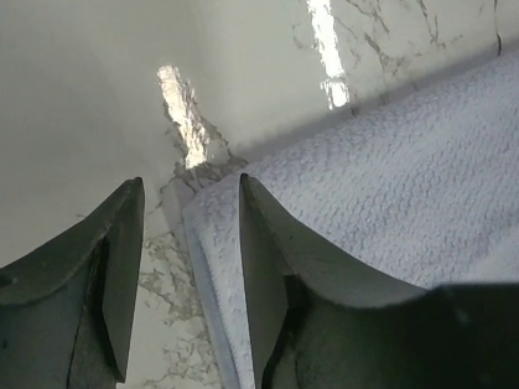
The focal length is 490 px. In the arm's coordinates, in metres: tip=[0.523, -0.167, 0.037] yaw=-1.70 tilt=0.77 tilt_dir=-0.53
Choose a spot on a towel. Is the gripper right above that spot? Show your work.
Towel: pixel (455, 183)
Spot straight below the gripper: (166, 167)
Error right in the picture ≈ 0.142 m
Error up in the picture ≈ -0.023 m
Picture right, in the arm's axes = (cos(yaw), sin(yaw)) = (cos(-1.70), sin(-1.70)) = (-0.129, -0.992)
Picture up, in the arm's axes = (-sin(yaw), cos(yaw)) = (0.992, -0.129)
Move = error right × picture right + error up × picture up = 0.142 × (-0.129, -0.992) + (-0.023) × (0.992, -0.129) = (-0.041, -0.138) m
New position = tip + move = (0.523, -0.167) + (-0.041, -0.138) = (0.482, -0.305) m
Distance to move = √((-0.041)² + (-0.138)²) = 0.144 m
Lined up (within 0.02 m)? 0.144 ≥ 0.02, so no
